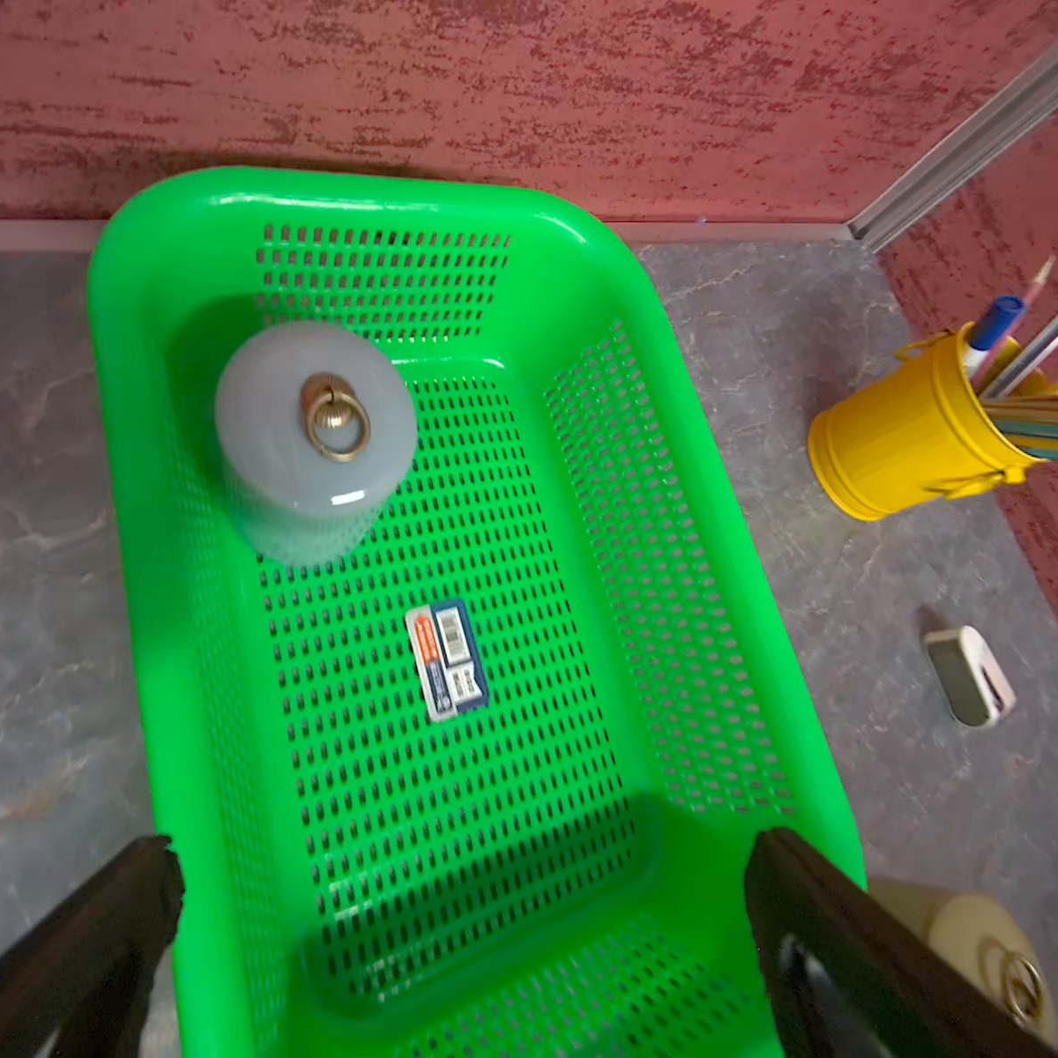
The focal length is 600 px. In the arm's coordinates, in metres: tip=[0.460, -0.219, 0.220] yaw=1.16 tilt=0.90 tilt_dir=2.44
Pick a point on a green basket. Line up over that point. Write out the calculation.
Green basket: at (472, 883)
Going straight down, the gripper lands at: (312, 808)
Error right in the picture ≈ 0.080 m
Error up in the picture ≈ -0.033 m
Picture right, in the arm's axes = (cos(yaw), sin(yaw)) = (cos(1.16), sin(1.16)) = (0.399, 0.917)
Picture up, in the arm's axes = (-sin(yaw), cos(yaw)) = (-0.917, 0.399)
Move = error right × picture right + error up × picture up = 0.080 × (0.399, 0.917) + (-0.033) × (-0.917, 0.399) = (0.062, 0.060) m
New position = tip + move = (0.460, -0.219) + (0.062, 0.060) = (0.522, -0.159) m
Distance to move = √(0.062² + 0.060²) = 0.086 m
Lined up before moving (within 0.02 m)? 0.086 ≥ 0.02, so no
